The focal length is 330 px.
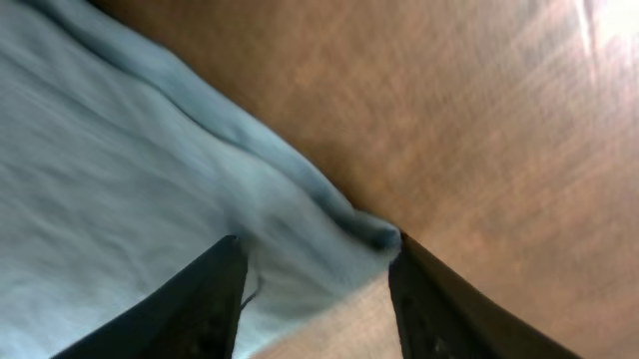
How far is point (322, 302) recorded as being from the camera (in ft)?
0.357

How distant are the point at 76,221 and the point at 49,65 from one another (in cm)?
5.2

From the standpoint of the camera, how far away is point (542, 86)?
63 millimetres

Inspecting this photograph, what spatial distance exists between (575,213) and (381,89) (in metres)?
0.058

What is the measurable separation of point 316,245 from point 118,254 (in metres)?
0.069

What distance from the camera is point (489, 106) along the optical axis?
6.7 centimetres

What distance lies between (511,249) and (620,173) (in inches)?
1.18

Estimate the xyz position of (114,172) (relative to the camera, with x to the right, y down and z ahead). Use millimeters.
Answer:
(-55, -2, 88)

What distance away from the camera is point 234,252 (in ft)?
0.290

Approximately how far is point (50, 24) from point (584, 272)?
0.144m

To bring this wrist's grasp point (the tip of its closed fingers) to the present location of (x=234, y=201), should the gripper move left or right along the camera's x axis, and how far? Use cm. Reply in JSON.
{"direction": "left", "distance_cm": 2.2}

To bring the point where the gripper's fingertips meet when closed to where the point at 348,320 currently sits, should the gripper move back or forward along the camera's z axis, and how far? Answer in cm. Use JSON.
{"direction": "forward", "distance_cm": 2.0}

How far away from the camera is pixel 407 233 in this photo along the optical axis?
0.088 m

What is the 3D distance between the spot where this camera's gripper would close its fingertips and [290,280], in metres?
0.012

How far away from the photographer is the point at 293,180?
8.2 cm

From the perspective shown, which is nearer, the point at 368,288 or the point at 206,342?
the point at 206,342

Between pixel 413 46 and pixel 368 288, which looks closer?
pixel 413 46

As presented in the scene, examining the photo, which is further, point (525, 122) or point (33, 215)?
point (33, 215)

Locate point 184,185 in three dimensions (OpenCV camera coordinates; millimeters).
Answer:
(-36, 2, 88)

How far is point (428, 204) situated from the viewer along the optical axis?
82 mm

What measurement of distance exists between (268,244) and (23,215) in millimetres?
80

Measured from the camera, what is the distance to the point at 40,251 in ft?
0.368

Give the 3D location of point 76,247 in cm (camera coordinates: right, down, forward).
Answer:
(-8.2, 2.4, 10.9)

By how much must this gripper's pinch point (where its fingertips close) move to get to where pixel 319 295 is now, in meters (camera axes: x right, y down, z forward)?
(0.001, 0.004, 0.012)

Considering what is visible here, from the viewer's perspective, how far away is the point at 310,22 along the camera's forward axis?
0.062 metres
